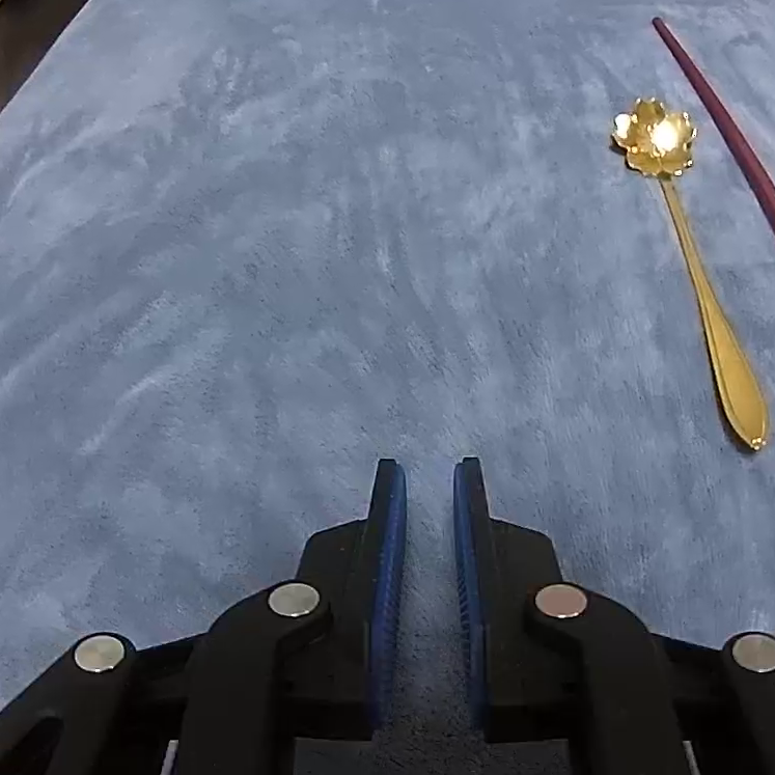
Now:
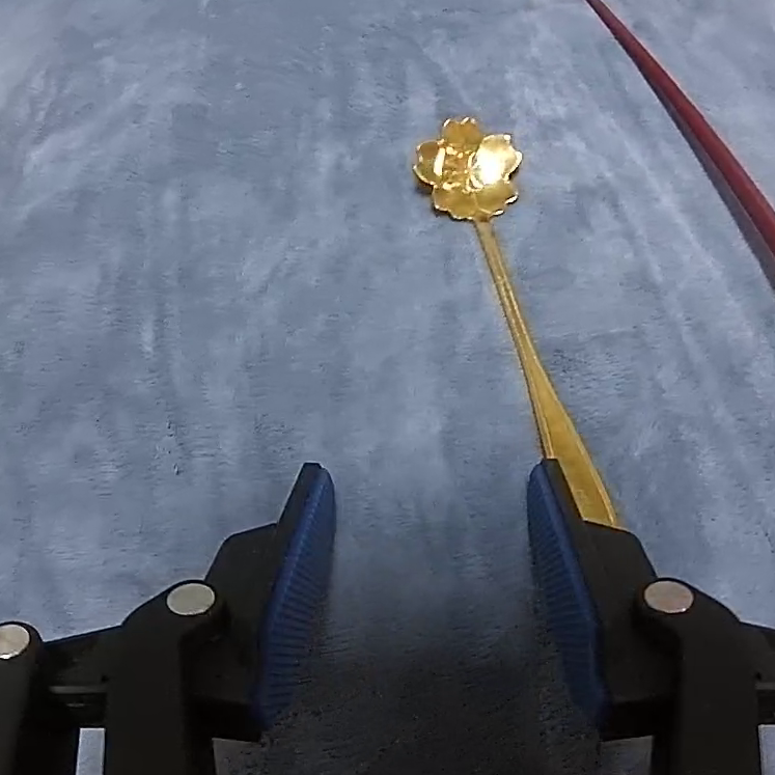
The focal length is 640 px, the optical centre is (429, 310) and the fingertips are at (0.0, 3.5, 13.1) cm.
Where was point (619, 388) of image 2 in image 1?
out of view
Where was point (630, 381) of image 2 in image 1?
out of view
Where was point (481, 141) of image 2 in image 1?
[664, 116]
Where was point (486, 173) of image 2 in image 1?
[667, 142]
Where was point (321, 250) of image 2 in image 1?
[533, 195]
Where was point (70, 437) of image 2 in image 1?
[314, 342]
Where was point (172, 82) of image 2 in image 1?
[363, 63]
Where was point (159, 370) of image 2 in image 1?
[399, 286]
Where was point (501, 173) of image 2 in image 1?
[679, 142]
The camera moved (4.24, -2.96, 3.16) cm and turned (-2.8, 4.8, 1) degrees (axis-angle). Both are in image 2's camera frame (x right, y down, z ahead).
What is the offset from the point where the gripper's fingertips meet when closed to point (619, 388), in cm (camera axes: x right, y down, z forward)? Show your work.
Match in image 1: out of view, so can't triangulate
Depth ≈ 13.7 cm
Right of the camera = (x - centre x) * depth / focal length = (619 - 429) * 13.7 / 640 = 4.1 cm
Down from the camera = (y - centre y) * depth / focal length = (388 - 310) * 13.7 / 640 = 1.7 cm
Offset = (right, down, depth) - fingertips = (4.1, 1.7, 13.7) - (0.0, 3.5, 13.1) = (4.1, -1.8, 0.6) cm
Between the fingers? maybe
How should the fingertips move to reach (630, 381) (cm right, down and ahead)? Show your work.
Match in image 1: out of view, so can't triangulate
Depth ≈ 13.7 cm
Right of the camera ≈ 4.5 cm
Down from the camera ≈ 1.6 cm
Offset = (right, down, depth) - fingertips = (4.5, 1.6, 13.7) - (0.0, 3.5, 13.1) = (4.5, -1.9, 0.6) cm
Between the fingers? maybe
